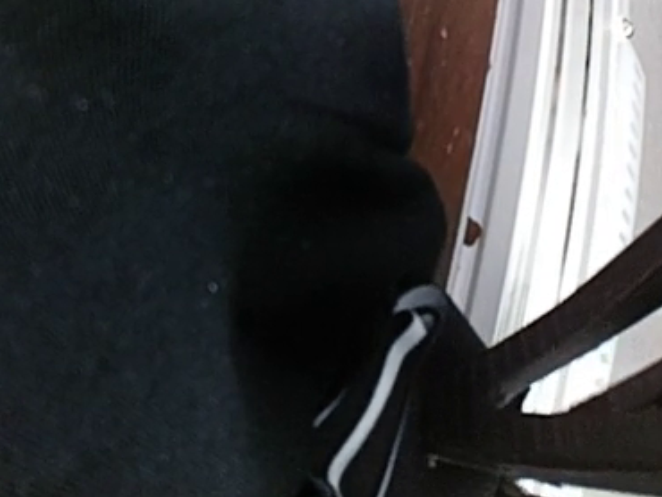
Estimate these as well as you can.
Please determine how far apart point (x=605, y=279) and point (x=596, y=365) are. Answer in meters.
Approximately 0.155 m.
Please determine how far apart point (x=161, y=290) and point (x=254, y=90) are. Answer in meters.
Approximately 0.032 m.
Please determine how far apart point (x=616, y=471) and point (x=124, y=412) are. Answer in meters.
Approximately 0.074 m.
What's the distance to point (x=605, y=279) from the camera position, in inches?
Approximately 4.2 in.
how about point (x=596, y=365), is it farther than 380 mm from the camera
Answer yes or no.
No.
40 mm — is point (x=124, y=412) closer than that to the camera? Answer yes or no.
No.
